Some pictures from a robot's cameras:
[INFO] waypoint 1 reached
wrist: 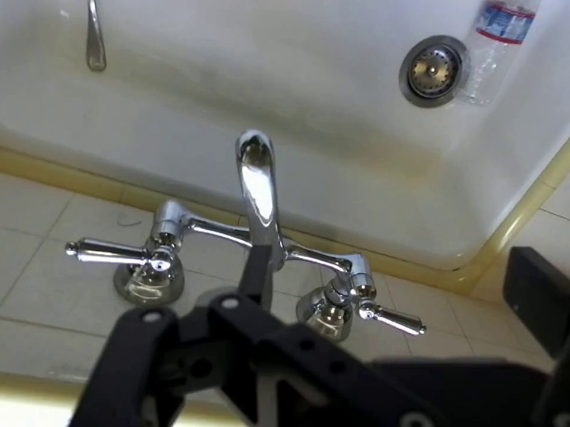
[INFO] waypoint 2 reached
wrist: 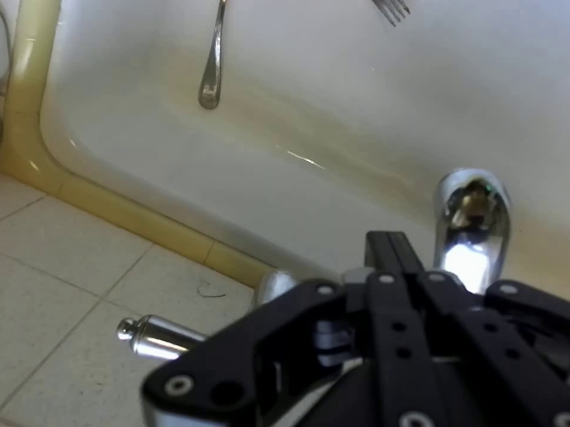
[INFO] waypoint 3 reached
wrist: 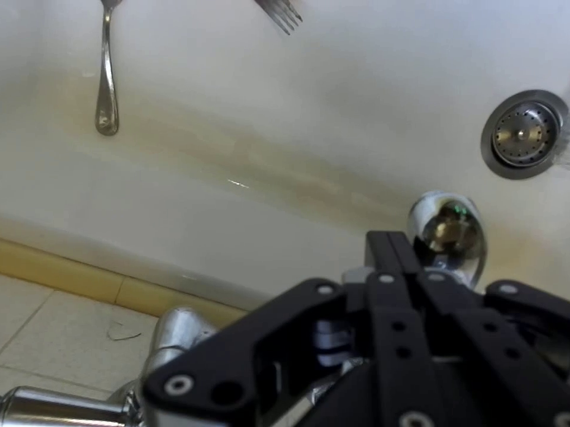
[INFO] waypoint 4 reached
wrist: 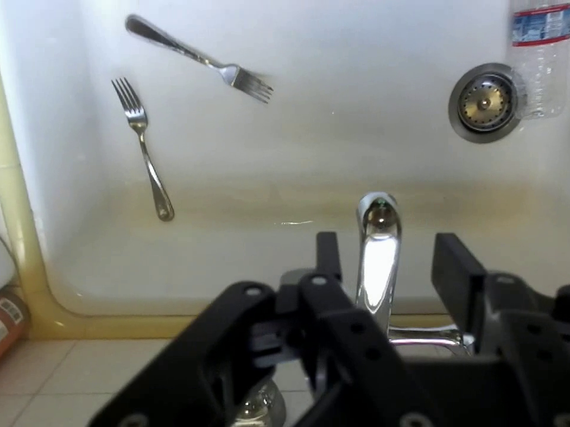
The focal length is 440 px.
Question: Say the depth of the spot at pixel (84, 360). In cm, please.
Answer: about 51.1 centimeters

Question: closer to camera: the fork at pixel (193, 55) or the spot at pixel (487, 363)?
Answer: the spot at pixel (487, 363)

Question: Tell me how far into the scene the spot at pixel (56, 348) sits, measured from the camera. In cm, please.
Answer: about 53.5 centimeters

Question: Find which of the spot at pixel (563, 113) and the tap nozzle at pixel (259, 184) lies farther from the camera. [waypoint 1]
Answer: the spot at pixel (563, 113)

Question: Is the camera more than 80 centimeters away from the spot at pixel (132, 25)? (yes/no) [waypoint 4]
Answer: no

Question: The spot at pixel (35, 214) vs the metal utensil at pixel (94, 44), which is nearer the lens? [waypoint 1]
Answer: the spot at pixel (35, 214)

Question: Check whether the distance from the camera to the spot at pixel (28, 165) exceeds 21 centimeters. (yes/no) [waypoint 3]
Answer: yes

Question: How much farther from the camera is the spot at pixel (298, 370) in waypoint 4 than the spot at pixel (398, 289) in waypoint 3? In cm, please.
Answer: 35.8 centimeters

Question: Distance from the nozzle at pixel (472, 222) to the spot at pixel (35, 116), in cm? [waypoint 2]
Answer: about 40.0 centimeters

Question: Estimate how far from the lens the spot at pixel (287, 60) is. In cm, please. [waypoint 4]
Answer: about 59.3 centimeters

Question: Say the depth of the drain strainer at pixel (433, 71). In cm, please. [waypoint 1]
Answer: about 66.3 centimeters

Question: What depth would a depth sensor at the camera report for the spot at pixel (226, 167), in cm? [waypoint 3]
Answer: about 53.6 centimeters

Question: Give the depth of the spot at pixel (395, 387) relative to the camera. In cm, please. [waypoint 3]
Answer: about 7.5 centimeters

